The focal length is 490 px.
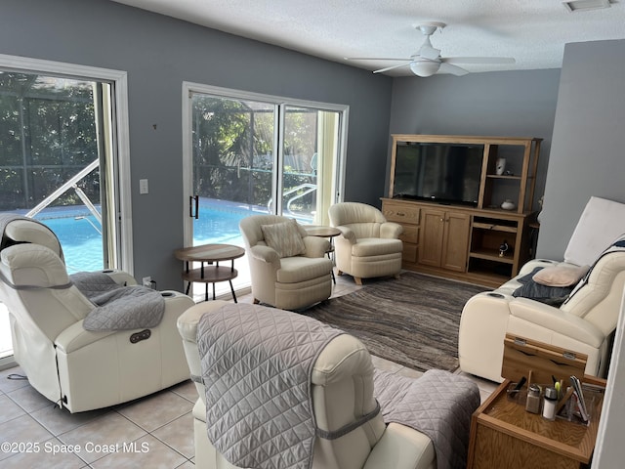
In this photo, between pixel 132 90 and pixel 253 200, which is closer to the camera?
pixel 132 90

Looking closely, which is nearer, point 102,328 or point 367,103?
point 102,328

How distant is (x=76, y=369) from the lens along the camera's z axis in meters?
2.62

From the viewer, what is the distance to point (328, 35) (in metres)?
4.46

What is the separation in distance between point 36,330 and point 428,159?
4836 millimetres

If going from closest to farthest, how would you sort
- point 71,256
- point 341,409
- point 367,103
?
point 341,409
point 71,256
point 367,103

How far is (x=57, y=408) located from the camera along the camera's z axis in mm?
2855

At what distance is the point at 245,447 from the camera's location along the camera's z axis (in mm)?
1646

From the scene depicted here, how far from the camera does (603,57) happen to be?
4.34m

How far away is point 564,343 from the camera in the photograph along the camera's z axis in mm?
2947

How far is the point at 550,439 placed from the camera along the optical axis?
1.73 m

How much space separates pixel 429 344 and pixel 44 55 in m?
3.56

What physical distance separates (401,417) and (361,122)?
5.18m

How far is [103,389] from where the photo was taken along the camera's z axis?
2740 mm

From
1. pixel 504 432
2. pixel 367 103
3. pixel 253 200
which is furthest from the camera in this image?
pixel 367 103

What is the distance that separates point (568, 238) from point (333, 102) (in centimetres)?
304

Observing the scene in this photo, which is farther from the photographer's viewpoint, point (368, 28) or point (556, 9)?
point (368, 28)

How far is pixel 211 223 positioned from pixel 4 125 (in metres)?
2.03

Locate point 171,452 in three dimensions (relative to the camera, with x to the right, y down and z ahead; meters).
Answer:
(-0.73, 1.13, 2.51)

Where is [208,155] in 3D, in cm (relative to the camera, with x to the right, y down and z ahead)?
(-101, -76, 472)

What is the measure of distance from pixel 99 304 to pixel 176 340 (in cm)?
52

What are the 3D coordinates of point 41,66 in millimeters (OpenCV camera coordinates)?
(-1837, -1135, 3293)

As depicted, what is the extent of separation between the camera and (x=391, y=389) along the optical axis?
7.31ft
